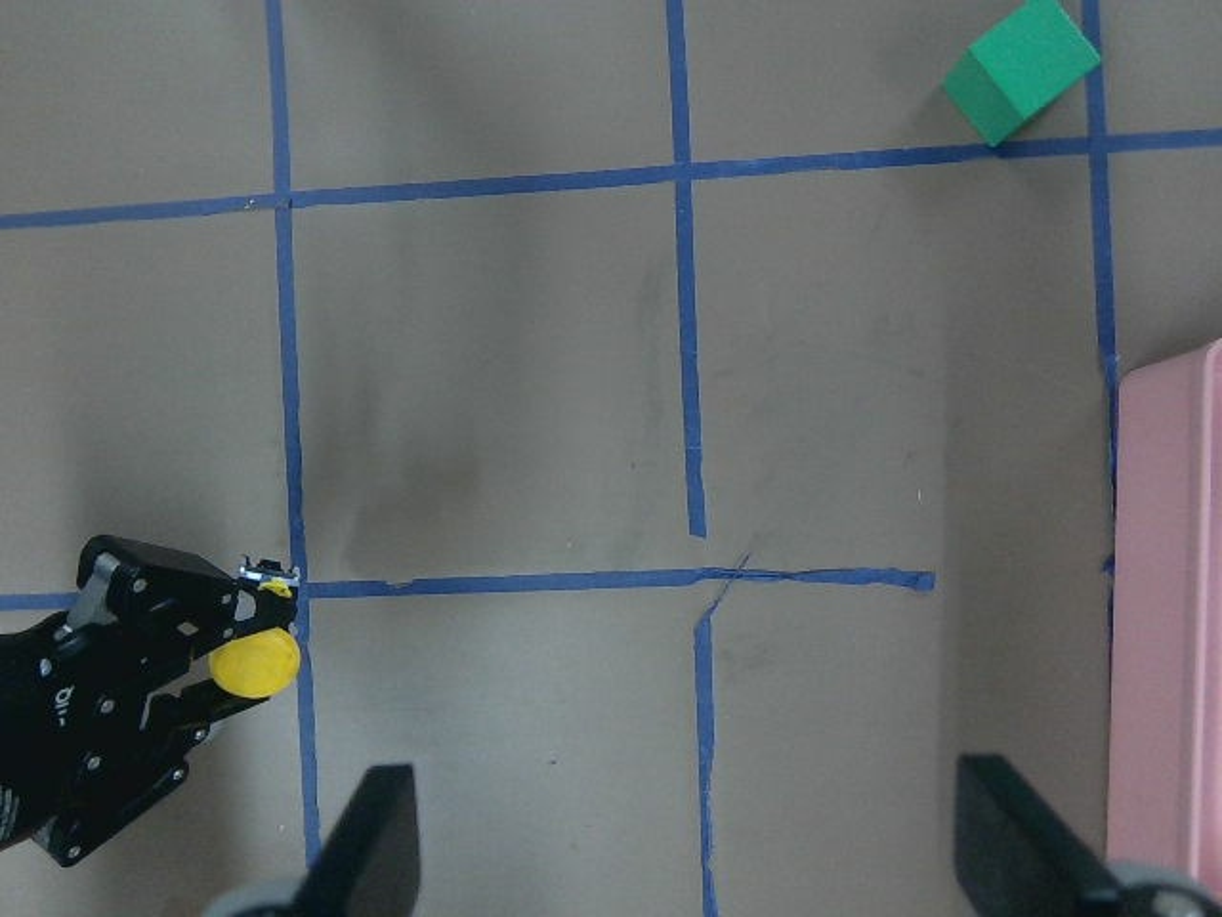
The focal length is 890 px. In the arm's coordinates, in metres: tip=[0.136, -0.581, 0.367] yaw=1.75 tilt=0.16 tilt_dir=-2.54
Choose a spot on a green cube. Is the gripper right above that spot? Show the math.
Green cube: at (1033, 56)
Going straight down, the gripper lands at: (682, 584)
Error right in the picture: about 0.186 m
Error up in the picture: about 0.272 m
Picture right, in the arm's axes = (cos(yaw), sin(yaw)) = (cos(1.75), sin(1.75)) = (-0.178, 0.984)
Picture up, in the arm's axes = (-sin(yaw), cos(yaw)) = (-0.984, -0.178)
Move = error right * picture right + error up * picture up = 0.186 * (-0.178, 0.984) + 0.272 * (-0.984, -0.178) = (-0.301, 0.135) m
Target = tip + move = (0.136, -0.581) + (-0.301, 0.135) = (-0.165, -0.446) m
Distance to move = sqrt((-0.301)^2 + 0.135^2) = 0.330 m
Lined up (within 0.02 m)? 0.330 >= 0.02, so no
